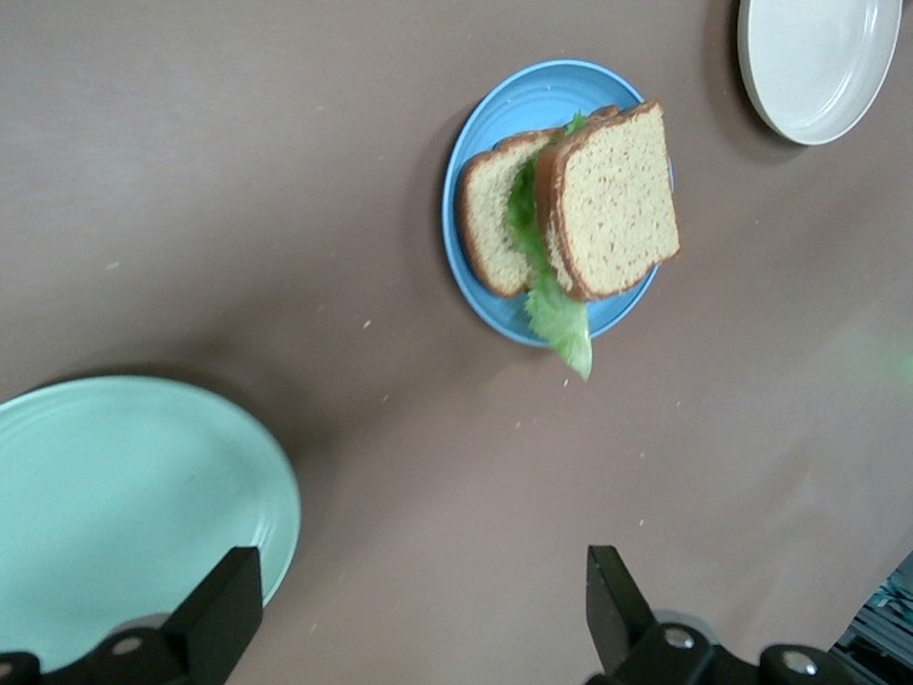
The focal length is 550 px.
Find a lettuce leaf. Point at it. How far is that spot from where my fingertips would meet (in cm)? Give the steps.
Where the fingertips would meet: pixel (426, 557), depth ≈ 16.4 cm
Lettuce leaf: pixel (561, 306), depth ≈ 37.3 cm
Forward = object depth − fingertip depth = 37.3 − 16.4 = 20.9 cm
Right of the fingertips ≈ 7.8 cm
Down from the fingertips ≈ -9.1 cm
Distance = √(forward² + right² + down²) = √(20.9² + 7.8² + (-9.1)²) = 24.1 cm
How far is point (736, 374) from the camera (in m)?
0.56
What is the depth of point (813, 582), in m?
0.73
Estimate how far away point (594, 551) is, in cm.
14.4
